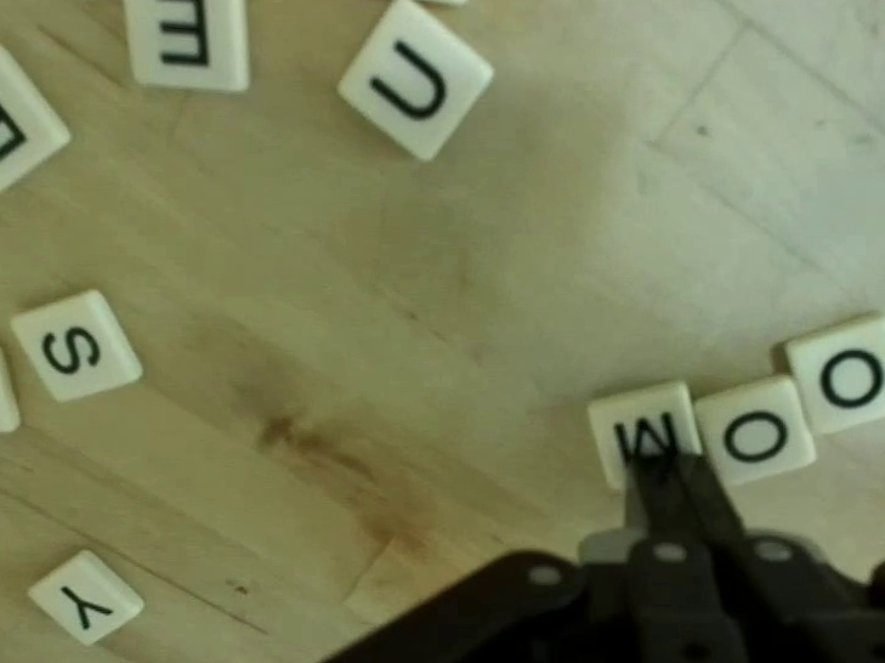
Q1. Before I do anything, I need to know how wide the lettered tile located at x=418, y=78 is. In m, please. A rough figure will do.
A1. 0.02 m.

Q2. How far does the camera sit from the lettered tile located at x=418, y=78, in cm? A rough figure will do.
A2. 14 cm.

